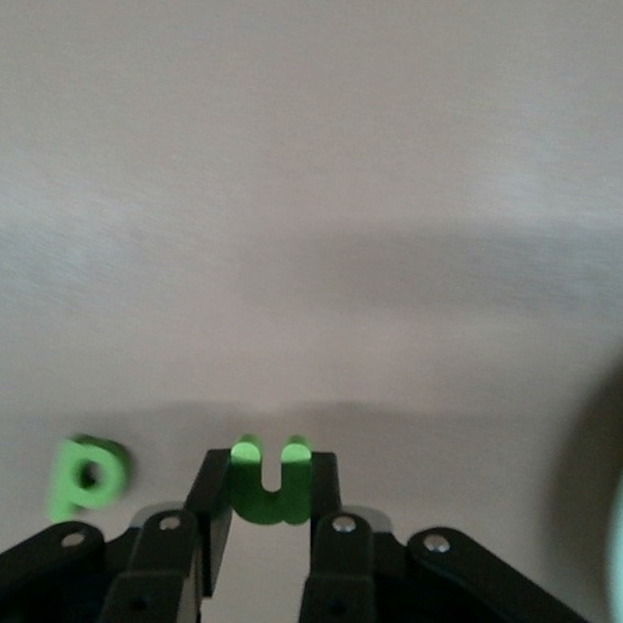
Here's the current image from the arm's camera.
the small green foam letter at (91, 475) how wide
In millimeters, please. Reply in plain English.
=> The small green foam letter at (91, 475) is approximately 27 millimeters in width.
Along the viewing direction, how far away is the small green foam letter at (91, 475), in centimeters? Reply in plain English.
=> The small green foam letter at (91, 475) lies at roughly 20.3 centimeters from the camera.
